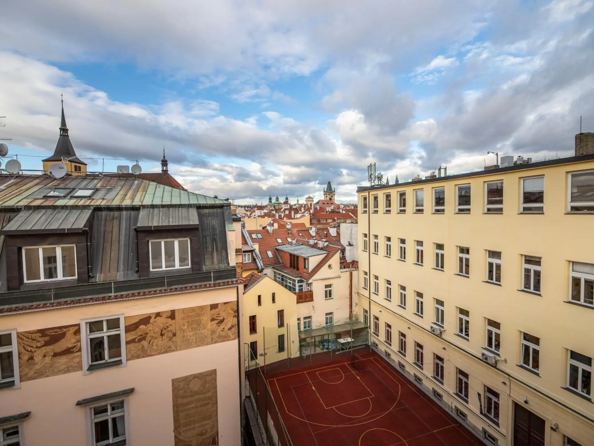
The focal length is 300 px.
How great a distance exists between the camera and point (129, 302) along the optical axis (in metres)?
9.11

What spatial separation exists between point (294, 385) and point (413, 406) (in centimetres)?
741

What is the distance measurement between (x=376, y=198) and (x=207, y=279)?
1599 cm

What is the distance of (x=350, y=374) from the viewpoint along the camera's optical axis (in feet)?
68.0

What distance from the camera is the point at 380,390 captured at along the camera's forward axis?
1883 cm

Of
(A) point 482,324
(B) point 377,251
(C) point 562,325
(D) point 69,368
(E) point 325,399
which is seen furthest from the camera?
(B) point 377,251

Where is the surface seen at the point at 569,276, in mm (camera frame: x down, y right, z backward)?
(1949, 9966, -10774)

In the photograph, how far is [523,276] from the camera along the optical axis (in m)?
12.5

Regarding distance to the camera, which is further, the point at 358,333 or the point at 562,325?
the point at 358,333

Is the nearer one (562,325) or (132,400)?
(132,400)

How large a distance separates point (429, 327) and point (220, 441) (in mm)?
12985

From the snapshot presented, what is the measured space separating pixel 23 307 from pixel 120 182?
6354 millimetres

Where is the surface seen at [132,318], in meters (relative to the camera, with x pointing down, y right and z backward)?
(2.95, -5.08, -9.18)

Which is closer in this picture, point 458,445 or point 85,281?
point 85,281

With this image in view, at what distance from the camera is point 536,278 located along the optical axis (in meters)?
11.9

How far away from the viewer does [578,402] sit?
34.6ft

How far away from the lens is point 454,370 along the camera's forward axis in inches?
636

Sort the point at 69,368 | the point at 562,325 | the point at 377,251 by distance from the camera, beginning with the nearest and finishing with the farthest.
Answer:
the point at 69,368, the point at 562,325, the point at 377,251

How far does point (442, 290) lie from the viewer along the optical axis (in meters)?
16.6

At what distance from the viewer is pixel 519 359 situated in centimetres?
1266

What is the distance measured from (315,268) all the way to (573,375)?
16.3 m

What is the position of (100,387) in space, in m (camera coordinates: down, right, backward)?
(4.90, -5.85, -8.84)

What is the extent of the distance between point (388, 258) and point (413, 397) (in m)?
8.70
